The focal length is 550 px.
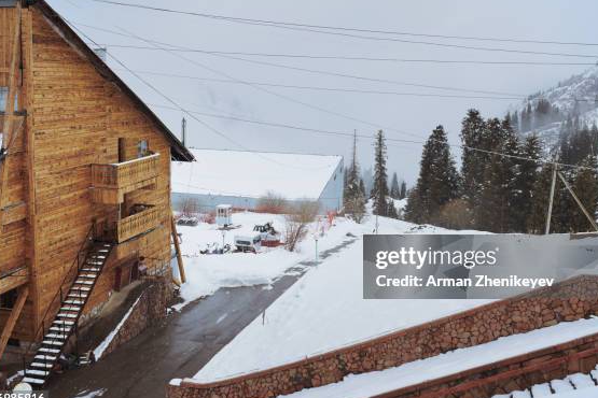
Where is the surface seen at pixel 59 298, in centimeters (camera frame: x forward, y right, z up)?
(1963, -841, -350)

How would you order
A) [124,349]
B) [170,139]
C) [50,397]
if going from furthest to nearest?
[170,139]
[124,349]
[50,397]

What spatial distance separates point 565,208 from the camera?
36075mm

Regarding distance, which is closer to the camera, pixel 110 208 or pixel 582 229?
pixel 110 208

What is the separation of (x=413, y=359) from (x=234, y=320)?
10925 millimetres

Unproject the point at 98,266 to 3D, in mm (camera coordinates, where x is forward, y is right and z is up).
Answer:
(20544, -7385, -2481)

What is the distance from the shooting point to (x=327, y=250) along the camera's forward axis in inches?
1472

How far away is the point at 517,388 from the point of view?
12.1 meters

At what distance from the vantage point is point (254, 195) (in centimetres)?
5845

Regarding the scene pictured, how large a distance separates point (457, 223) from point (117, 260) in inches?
1322

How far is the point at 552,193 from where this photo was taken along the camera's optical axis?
23141mm

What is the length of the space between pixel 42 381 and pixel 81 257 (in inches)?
191

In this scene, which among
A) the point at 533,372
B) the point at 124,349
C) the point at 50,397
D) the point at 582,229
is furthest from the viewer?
the point at 582,229

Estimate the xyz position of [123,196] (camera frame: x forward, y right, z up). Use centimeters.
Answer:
(2241, -707, 11)

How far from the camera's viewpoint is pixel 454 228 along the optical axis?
161ft

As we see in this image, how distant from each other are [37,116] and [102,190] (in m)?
3.78

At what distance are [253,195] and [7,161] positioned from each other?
41.7m

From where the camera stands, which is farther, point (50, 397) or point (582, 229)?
point (582, 229)

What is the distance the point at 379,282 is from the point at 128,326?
32.7 feet

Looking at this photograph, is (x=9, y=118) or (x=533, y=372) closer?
(x=533, y=372)

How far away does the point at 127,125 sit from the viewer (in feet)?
75.8

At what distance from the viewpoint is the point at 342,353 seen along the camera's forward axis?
1436cm

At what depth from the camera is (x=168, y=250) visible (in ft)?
88.7
